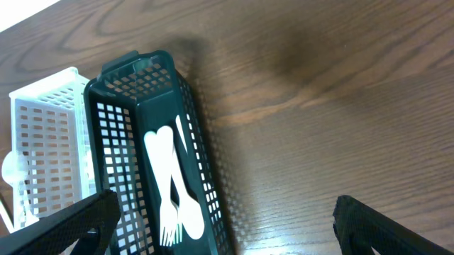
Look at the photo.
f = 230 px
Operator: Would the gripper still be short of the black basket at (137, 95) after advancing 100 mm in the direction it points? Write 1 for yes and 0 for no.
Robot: 1
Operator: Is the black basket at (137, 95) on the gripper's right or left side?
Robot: Left.
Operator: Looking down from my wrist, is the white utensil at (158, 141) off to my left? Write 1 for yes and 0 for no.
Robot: 1
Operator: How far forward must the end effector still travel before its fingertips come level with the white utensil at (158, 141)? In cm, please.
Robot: 21.6 cm.
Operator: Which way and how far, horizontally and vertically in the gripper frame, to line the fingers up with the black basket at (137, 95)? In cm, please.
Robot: Left 12.8 cm, then down 2.7 cm.
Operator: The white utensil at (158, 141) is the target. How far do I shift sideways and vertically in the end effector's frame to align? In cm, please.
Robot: Left 9.6 cm, then down 8.3 cm.
